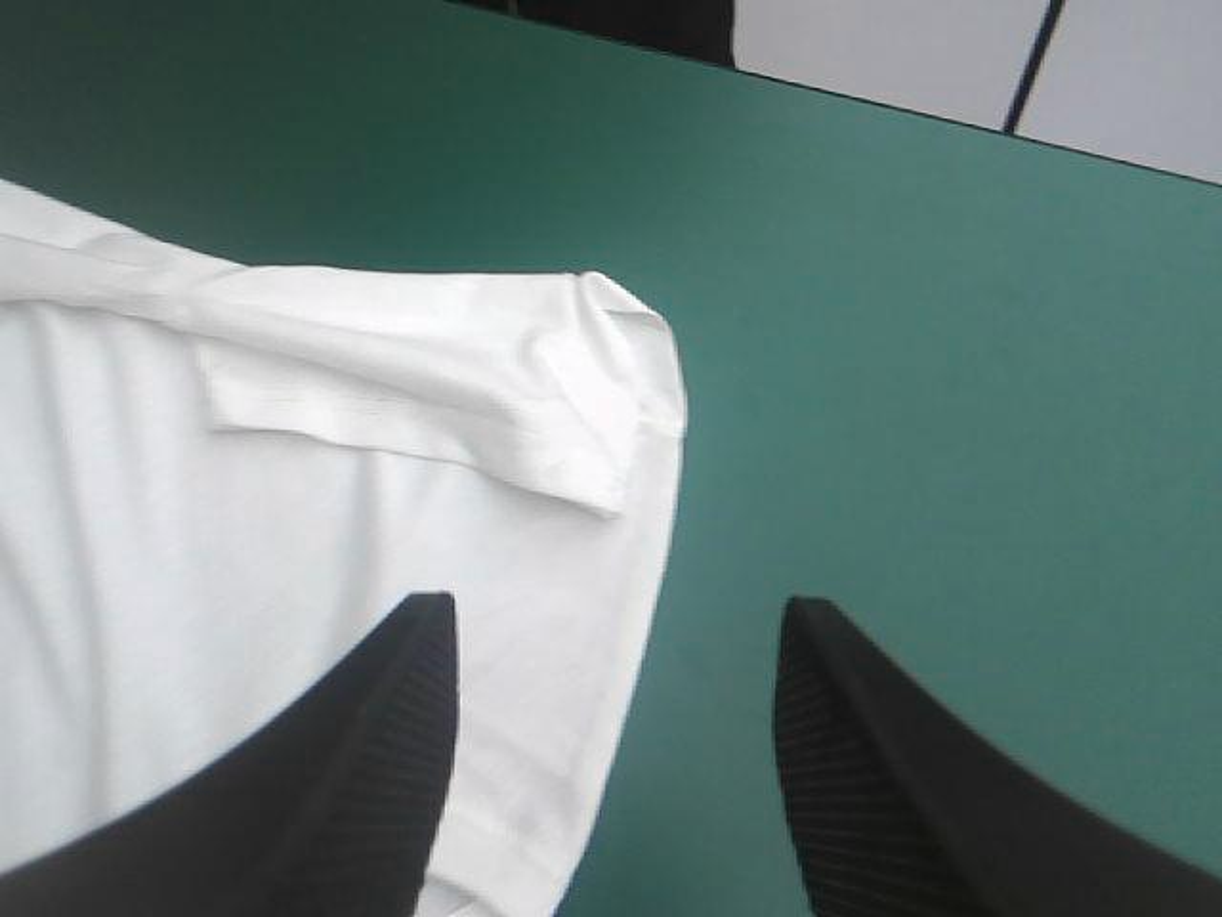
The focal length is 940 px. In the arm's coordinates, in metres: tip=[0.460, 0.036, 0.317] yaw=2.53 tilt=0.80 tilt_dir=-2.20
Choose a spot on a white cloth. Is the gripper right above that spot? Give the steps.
White cloth: pixel (252, 457)
Spot straight below the gripper: (585, 784)
Error right in the picture ≈ -0.138 m
Error up in the picture ≈ 0.119 m
Picture right, in the arm's axes = (cos(yaw), sin(yaw)) = (cos(2.53), sin(2.53)) = (-0.819, 0.574)
Picture up, in the arm's axes = (-sin(yaw), cos(yaw)) = (-0.574, -0.819)
Move = error right × picture right + error up × picture up = -0.138 × (-0.819, 0.574) + 0.119 × (-0.574, -0.819) = (0.045, -0.177) m
Goal = tip + move = (0.460, 0.036) + (0.045, -0.177) = (0.505, -0.141) m
Length of the move = √(0.045² + (-0.177)²) = 0.183 m
Lined up (within 0.02 m)? 0.183 ≥ 0.02, so no
